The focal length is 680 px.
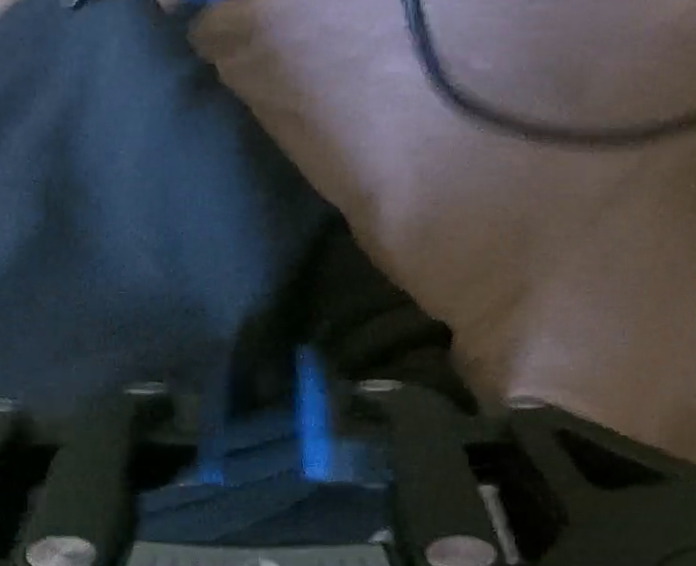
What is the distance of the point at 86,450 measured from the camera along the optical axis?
0.269 feet

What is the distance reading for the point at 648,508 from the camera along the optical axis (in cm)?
7.2

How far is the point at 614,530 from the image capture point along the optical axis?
2.68 inches

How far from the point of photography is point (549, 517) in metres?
0.076

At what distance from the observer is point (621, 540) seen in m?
0.067
